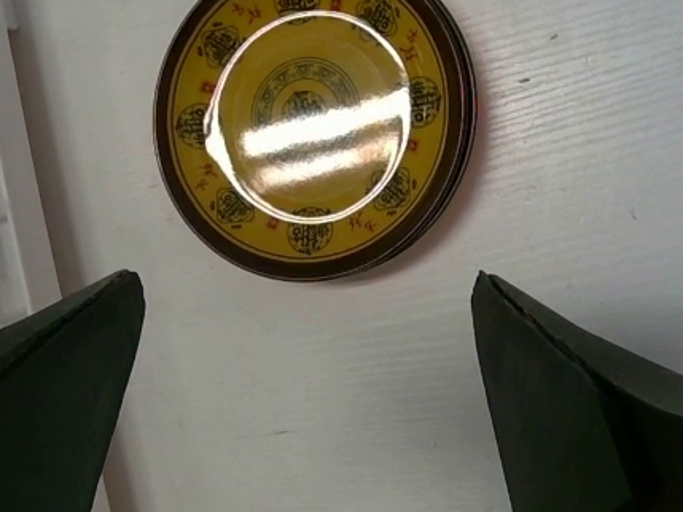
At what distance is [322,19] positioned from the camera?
286mm

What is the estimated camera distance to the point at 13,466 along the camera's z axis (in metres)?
0.09

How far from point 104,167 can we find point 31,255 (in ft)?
0.21

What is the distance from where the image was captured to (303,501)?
32.6 cm

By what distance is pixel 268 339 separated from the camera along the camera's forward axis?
0.33 meters

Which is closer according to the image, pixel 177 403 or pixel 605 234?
pixel 605 234

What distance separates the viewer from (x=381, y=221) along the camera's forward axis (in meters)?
0.28

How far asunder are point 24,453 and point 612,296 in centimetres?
23.8

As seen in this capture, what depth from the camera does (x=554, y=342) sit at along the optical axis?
10.2 centimetres

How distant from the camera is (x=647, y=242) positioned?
26.1 centimetres

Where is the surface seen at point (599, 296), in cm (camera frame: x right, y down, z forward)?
(11.0, 1.7, 26.9)

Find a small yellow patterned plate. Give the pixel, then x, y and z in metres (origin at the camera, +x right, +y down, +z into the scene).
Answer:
(316, 113), at (-0.012, -0.068, 0.292)

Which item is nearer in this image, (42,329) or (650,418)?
(650,418)

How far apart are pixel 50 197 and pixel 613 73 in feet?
1.03

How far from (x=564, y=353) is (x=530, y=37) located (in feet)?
0.70

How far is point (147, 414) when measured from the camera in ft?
1.17

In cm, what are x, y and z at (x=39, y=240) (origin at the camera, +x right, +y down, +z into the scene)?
(-17.1, -0.9, 34.9)

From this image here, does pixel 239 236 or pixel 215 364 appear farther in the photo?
pixel 215 364
